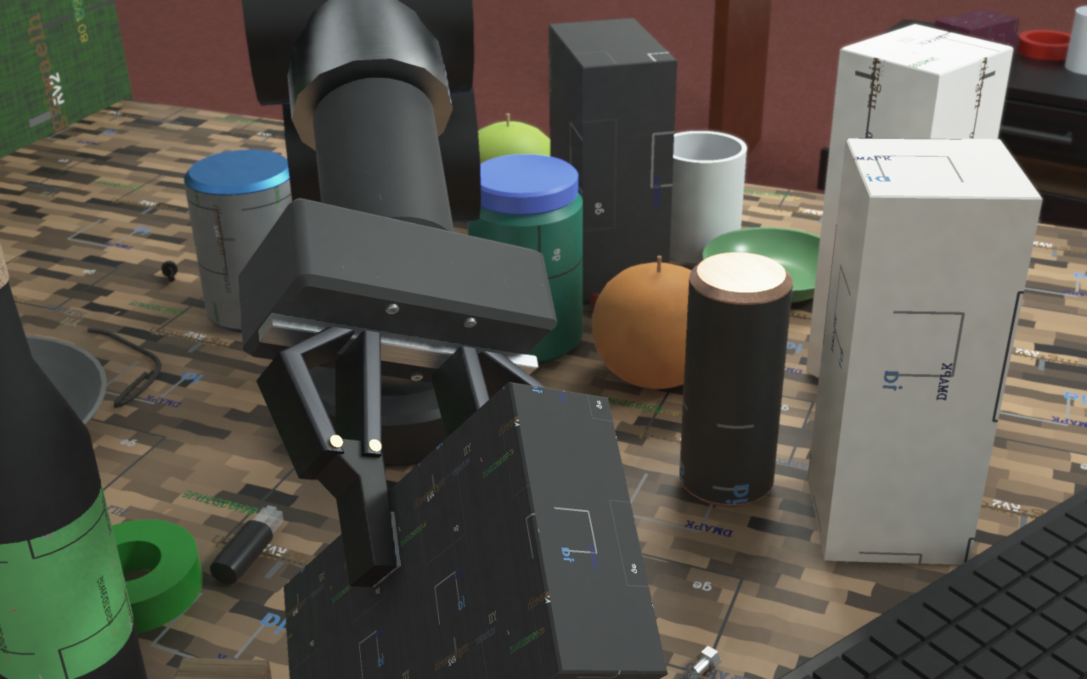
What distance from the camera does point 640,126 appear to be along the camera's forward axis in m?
0.834

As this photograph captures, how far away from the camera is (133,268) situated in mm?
955

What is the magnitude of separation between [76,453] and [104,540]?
0.046m

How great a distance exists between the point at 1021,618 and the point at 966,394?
10.7 cm

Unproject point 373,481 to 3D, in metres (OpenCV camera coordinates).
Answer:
(-0.060, 0.050, 0.436)

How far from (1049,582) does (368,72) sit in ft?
1.319

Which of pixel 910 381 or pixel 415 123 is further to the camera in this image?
pixel 910 381

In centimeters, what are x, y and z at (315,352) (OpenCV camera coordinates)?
(-8.3, 0.5, 45.3)

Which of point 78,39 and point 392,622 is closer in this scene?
point 392,622

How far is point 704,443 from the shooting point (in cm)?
66.7

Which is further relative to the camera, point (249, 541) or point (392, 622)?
point (249, 541)

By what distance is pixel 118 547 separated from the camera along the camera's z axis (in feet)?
2.085

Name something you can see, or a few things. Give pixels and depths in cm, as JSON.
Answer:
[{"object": "can", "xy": [734, 377], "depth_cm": 63.9}, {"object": "box", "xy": [615, 140], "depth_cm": 83.6}]

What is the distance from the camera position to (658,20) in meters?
4.129

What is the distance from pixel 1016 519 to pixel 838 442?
0.137 metres

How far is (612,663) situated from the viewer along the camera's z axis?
0.352 metres

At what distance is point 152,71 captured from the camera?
12.216ft

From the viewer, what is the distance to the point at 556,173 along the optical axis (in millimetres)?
786
